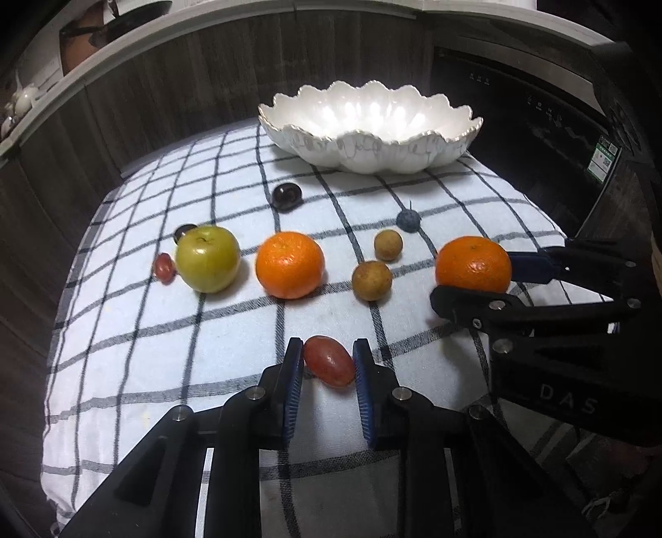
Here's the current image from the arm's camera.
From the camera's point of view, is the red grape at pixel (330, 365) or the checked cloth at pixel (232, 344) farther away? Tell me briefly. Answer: I think the checked cloth.
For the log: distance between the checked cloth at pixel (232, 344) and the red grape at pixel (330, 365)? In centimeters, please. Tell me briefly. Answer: Approximately 7.4 centimetres.
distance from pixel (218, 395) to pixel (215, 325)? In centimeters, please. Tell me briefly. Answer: roughly 4.9 centimetres
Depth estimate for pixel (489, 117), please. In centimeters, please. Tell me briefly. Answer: I'd estimate 44.2 centimetres.
